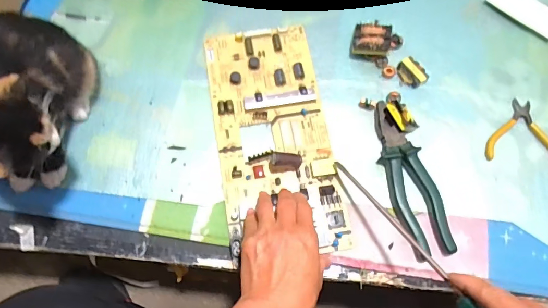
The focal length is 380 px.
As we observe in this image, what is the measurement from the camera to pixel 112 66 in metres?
0.532

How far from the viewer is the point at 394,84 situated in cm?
52.3

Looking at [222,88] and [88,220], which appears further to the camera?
[222,88]

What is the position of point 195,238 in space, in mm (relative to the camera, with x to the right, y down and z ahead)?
(-94, 101, 454)

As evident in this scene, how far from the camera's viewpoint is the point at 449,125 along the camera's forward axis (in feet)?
1.614

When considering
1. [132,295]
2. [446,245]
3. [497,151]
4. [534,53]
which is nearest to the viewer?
[446,245]

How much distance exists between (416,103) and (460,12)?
0.564 feet

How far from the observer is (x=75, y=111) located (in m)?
0.483

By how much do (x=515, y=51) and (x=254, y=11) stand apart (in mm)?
380

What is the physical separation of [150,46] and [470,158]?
18.01 inches

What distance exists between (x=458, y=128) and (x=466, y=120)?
0.059ft

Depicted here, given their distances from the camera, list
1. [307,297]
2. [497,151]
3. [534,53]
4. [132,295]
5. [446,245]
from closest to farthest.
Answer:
[307,297]
[446,245]
[497,151]
[534,53]
[132,295]

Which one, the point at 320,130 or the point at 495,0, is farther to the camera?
the point at 495,0

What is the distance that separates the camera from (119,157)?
0.481 meters

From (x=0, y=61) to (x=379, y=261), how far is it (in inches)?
17.85

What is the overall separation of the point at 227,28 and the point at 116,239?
324 mm

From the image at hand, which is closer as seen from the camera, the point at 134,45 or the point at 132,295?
the point at 134,45

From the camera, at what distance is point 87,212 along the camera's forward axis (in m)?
0.459

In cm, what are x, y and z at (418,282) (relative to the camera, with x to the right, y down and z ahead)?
(16.9, 15.0, 44.3)

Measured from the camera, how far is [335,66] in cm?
53.0

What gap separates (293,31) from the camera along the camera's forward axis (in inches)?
21.58

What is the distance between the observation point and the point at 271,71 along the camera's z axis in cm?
52.3

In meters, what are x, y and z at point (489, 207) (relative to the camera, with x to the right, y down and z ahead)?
(0.264, 0.066, 0.464)
